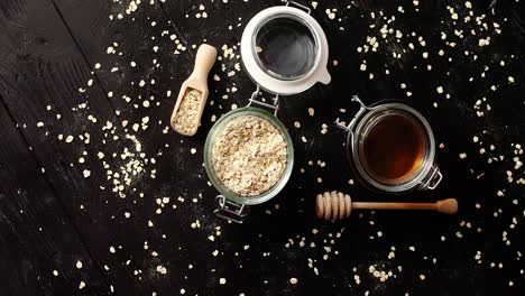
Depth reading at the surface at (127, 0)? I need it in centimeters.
about 105.1 cm
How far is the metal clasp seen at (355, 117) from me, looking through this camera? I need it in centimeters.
about 104.1 cm
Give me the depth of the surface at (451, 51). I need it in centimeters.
about 106.7 cm
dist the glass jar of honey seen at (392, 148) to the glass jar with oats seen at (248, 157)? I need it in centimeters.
about 16.0 cm
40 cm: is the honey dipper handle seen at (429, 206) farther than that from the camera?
yep
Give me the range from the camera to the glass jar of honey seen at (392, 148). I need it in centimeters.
about 102.3 cm
